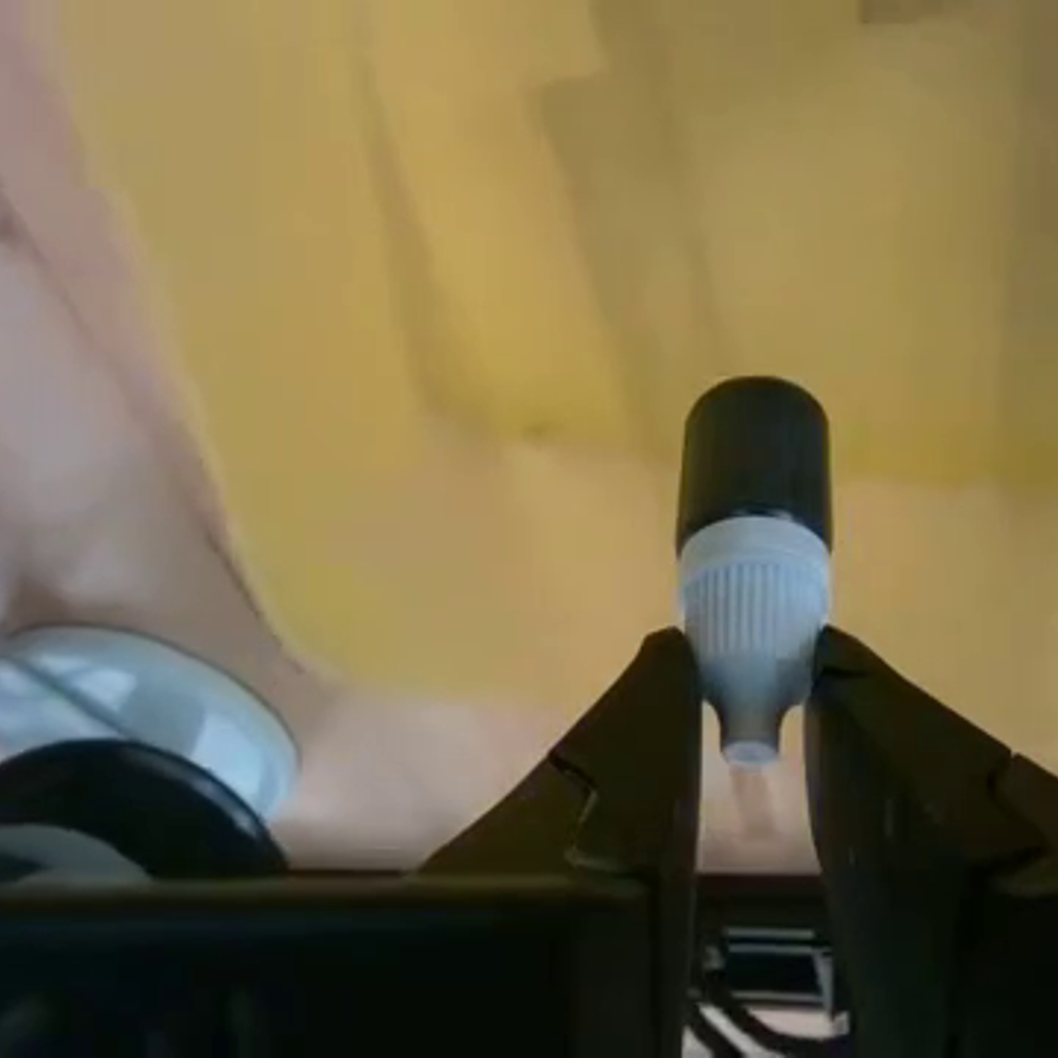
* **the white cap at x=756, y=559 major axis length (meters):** 0.03
